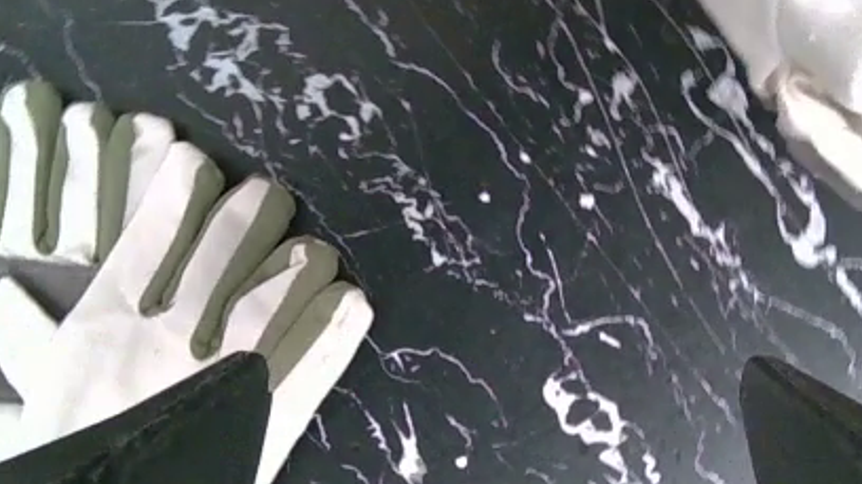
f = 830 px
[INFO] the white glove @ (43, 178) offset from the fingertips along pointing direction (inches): 9.0
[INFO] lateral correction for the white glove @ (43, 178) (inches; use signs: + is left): 9.6
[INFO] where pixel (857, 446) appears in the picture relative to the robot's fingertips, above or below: below
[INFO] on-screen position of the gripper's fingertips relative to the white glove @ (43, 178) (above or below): below
